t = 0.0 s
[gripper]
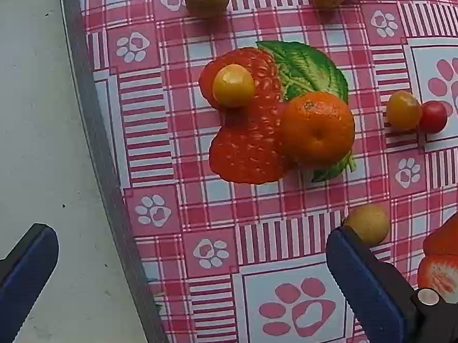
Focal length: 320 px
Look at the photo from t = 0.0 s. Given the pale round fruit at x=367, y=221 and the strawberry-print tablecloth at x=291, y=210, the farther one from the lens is the strawberry-print tablecloth.
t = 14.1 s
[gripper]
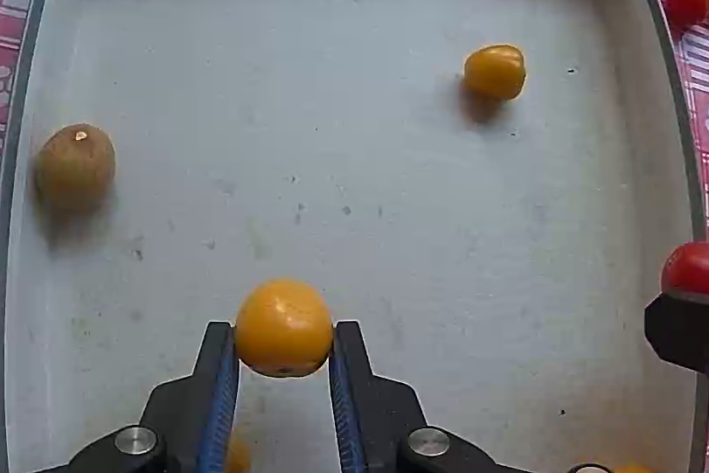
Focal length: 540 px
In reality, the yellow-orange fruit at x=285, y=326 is 0.021 m wide.
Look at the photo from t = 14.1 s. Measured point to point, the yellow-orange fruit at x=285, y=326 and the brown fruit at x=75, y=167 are 0.082 m apart.
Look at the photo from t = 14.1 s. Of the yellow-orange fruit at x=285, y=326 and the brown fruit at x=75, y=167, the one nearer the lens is the yellow-orange fruit.
